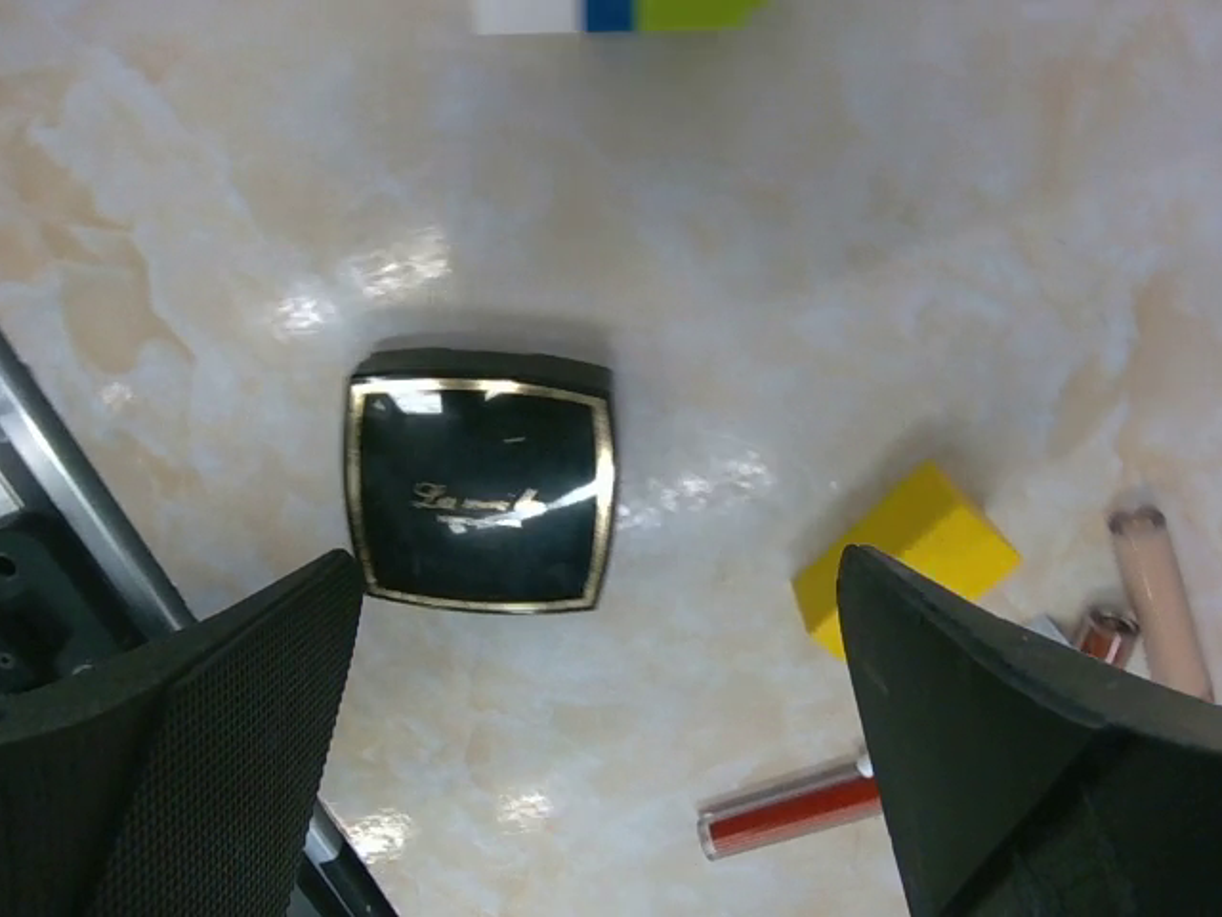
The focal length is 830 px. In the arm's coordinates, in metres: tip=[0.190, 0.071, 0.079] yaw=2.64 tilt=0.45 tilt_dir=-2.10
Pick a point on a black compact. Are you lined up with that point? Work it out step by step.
Black compact: pixel (480, 476)
Spot straight below the gripper: (595, 456)
Gap right in the picture ≈ -0.027 m
Gap up in the picture ≈ -0.005 m
Picture right, in the arm's axes = (cos(yaw), sin(yaw)) = (cos(2.64), sin(2.64)) = (-0.877, 0.481)
Picture up, in the arm's axes = (-sin(yaw), cos(yaw)) = (-0.481, -0.877)
Move = gap right × picture right + gap up × picture up = -0.027 × (-0.877, 0.481) + (-0.005) × (-0.481, -0.877) = (0.026, -0.009) m
Target = tip + move = (0.190, 0.071) + (0.026, -0.009) = (0.216, 0.062) m
Length of the move = √(0.026² + (-0.009)²) = 0.028 m
Lined up (within 0.02 m)? 0.028 ≥ 0.02, so no
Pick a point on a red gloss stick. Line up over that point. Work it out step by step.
Red gloss stick: pixel (829, 797)
Spot straight below the gripper: (595, 456)
Gap right in the picture ≈ 0.074 m
Gap up in the picture ≈ -0.121 m
Picture right, in the arm's axes = (cos(yaw), sin(yaw)) = (cos(2.64), sin(2.64)) = (-0.877, 0.481)
Picture up, in the arm's axes = (-sin(yaw), cos(yaw)) = (-0.481, -0.877)
Move = gap right × picture right + gap up × picture up = 0.074 × (-0.877, 0.481) + (-0.121) × (-0.481, -0.877) = (-0.007, 0.142) m
Target = tip + move = (0.190, 0.071) + (-0.007, 0.142) = (0.183, 0.213) m
Length of the move = √((-0.007)² + 0.142²) = 0.142 m
Lined up before moving (within 0.02 m)? 0.142 ≥ 0.02, so no
